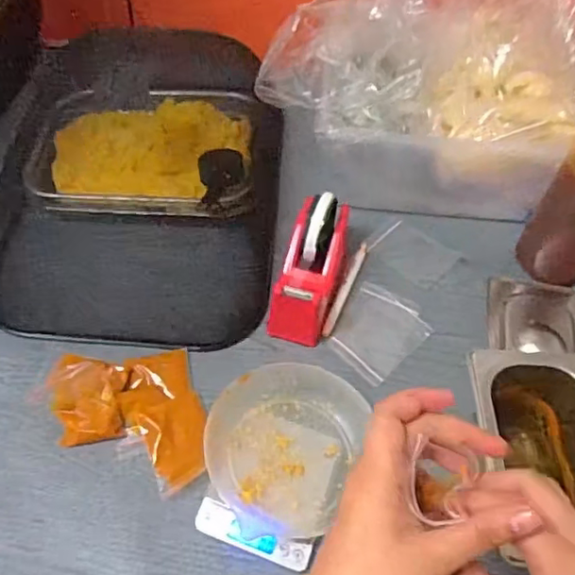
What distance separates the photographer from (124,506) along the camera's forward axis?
0.534 meters

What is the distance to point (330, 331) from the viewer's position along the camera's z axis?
0.655m

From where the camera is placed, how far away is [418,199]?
2.471 feet

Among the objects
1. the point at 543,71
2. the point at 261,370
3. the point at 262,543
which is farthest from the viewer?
the point at 543,71

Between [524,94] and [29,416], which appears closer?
[29,416]

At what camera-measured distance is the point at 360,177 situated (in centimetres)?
74.1

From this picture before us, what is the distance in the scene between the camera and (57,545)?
0.516 meters

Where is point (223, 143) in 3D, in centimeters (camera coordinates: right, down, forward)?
(-8.4, -18.8, 76.0)

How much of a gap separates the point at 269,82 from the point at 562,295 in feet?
1.357

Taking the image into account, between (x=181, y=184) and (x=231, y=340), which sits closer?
(x=231, y=340)

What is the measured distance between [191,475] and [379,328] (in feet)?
0.847

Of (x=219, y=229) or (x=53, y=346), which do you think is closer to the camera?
(x=53, y=346)

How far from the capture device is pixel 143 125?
0.776 m

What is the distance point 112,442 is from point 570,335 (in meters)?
0.504

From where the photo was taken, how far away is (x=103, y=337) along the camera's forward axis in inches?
25.46

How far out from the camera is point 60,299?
664mm

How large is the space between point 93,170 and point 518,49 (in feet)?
1.752

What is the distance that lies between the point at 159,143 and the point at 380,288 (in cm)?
33.7

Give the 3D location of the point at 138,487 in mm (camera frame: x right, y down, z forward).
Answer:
(-142, 190, 544)

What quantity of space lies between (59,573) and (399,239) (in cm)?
51.4

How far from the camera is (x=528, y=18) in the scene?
698mm

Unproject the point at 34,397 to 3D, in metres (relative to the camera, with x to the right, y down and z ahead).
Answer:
(-0.264, 0.115, 0.591)

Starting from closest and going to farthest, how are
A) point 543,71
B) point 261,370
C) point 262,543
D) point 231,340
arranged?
1. point 262,543
2. point 261,370
3. point 231,340
4. point 543,71
